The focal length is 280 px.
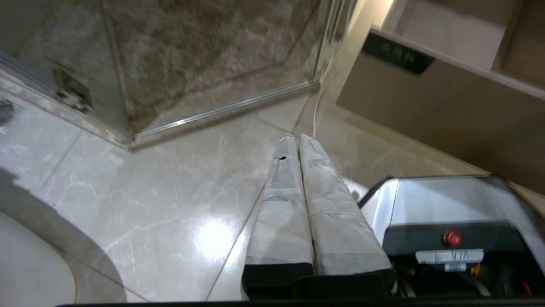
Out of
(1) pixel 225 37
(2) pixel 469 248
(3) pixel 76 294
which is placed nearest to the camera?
(2) pixel 469 248

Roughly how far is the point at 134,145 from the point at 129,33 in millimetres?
355

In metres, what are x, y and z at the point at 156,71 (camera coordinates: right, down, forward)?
(-0.328, -0.241, 0.784)

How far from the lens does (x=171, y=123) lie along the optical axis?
731 millimetres

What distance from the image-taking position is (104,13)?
82.0 cm

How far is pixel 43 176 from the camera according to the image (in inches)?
28.37

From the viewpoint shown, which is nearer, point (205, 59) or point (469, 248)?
point (469, 248)

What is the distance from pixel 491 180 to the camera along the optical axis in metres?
0.513

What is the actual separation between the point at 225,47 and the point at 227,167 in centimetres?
34.7

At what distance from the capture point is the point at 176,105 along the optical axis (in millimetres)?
761

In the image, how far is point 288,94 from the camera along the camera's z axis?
2.482 ft

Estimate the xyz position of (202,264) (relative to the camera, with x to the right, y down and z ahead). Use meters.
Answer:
(-0.169, 0.259, 0.669)

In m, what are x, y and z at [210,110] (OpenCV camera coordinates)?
(-0.164, -0.125, 0.745)

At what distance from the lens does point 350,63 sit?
2.619 ft

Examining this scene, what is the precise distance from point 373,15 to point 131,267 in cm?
95.6

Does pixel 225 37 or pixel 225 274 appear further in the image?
pixel 225 37

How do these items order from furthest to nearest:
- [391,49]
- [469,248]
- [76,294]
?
[76,294] > [469,248] > [391,49]

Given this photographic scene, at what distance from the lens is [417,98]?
44.2 cm

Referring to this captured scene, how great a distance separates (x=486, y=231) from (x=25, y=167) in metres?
1.061

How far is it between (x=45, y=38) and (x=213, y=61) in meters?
0.482

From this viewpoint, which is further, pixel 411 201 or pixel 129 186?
pixel 129 186

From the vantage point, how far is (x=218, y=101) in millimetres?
757

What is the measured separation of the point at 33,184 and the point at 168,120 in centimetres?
38.0
